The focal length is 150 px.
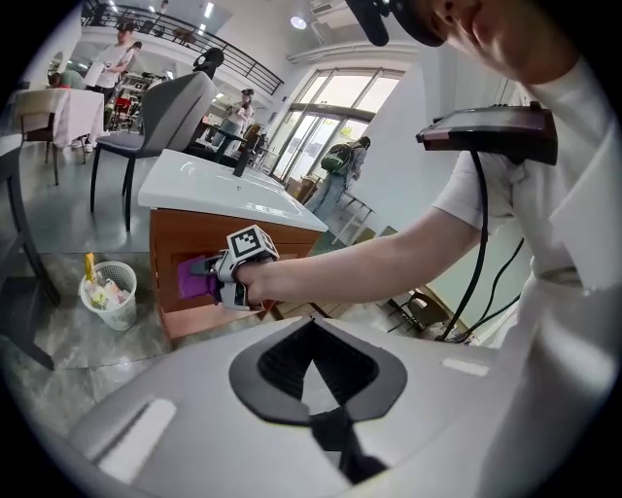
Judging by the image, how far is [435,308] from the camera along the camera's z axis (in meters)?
1.366

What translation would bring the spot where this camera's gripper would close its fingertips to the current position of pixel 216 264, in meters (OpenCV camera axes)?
(-0.200, -0.018, 0.155)

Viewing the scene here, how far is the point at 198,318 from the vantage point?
1.954ft

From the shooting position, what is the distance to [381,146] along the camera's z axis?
7.853ft

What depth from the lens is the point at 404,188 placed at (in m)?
2.218

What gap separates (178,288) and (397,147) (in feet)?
11.185

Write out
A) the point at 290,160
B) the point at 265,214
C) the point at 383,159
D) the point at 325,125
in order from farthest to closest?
the point at 290,160 → the point at 325,125 → the point at 383,159 → the point at 265,214

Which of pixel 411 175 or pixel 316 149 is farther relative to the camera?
pixel 316 149

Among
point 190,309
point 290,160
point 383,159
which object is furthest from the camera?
point 290,160

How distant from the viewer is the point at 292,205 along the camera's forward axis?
0.662 m

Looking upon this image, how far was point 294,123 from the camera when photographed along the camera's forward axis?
419.9 cm

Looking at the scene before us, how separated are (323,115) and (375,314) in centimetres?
519.1

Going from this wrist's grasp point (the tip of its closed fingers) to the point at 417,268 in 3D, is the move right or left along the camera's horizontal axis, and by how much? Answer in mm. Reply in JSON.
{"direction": "right", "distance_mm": 155}

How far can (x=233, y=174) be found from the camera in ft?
1.819

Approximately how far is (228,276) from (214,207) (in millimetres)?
153

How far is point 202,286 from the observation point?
27.0 centimetres

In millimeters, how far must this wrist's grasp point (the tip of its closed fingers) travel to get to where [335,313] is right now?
1334

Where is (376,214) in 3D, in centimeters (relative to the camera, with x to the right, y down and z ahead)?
(118.9, -58.3, 251.3)

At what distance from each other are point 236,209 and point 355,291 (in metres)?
0.306

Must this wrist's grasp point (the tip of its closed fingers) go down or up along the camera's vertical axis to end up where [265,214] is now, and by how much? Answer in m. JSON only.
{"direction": "up", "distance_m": 0.140}

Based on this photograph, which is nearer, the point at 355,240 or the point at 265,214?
the point at 265,214

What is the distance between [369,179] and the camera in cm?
256.5

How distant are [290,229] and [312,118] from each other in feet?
17.019

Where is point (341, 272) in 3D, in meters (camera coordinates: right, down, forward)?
(0.048, 0.042, 0.228)

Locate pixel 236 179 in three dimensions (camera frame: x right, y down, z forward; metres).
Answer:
(-0.313, -0.282, 0.548)

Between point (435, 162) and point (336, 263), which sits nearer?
point (336, 263)

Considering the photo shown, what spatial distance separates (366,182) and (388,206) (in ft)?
2.099
